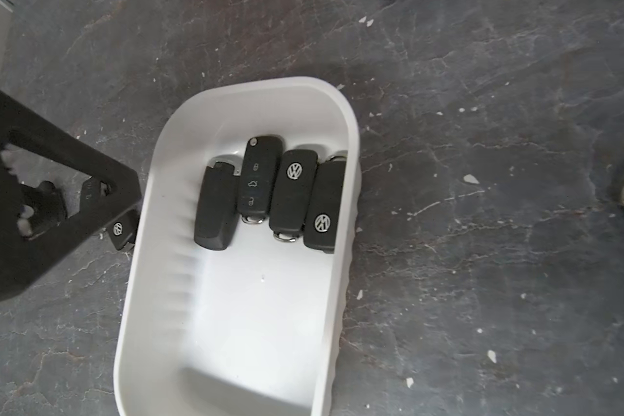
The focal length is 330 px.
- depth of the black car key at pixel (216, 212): 28.0 centimetres
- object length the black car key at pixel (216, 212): 7.2 centimetres
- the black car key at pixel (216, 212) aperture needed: 3.6 centimetres
